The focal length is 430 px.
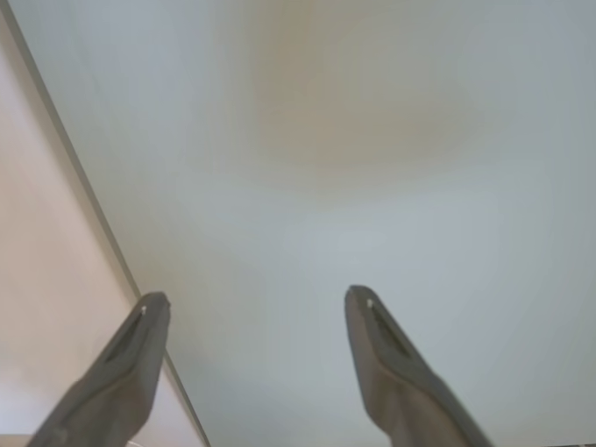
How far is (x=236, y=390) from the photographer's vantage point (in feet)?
1.180

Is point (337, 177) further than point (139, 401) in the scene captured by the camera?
Yes

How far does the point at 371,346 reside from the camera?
89mm

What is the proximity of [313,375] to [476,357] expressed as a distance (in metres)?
0.127

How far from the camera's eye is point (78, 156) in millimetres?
227

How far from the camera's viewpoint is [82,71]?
0.201 metres

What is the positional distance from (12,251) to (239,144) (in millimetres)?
173

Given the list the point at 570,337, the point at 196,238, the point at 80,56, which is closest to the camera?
the point at 80,56

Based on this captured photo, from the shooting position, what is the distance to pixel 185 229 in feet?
0.848

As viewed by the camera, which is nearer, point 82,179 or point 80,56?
point 80,56

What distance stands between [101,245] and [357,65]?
0.610 ft

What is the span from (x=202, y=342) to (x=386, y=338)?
25.6 centimetres

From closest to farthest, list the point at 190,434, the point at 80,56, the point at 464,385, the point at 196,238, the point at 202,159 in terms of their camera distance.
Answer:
the point at 80,56 < the point at 202,159 < the point at 196,238 < the point at 464,385 < the point at 190,434

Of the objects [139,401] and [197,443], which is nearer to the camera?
[139,401]

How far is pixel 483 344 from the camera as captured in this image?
0.330 meters

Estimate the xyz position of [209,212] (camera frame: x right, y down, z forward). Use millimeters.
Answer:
(-53, -6, 252)

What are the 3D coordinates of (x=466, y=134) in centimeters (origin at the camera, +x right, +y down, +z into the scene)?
(8.6, -4.5, 23.0)

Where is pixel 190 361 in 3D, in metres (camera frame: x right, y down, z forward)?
(-0.087, 0.112, 0.335)

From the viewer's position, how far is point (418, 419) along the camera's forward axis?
0.246 ft

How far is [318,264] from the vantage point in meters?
0.278

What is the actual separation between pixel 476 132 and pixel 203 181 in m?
0.146

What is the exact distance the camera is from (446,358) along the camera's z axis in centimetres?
33.8

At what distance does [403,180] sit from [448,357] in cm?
16.7
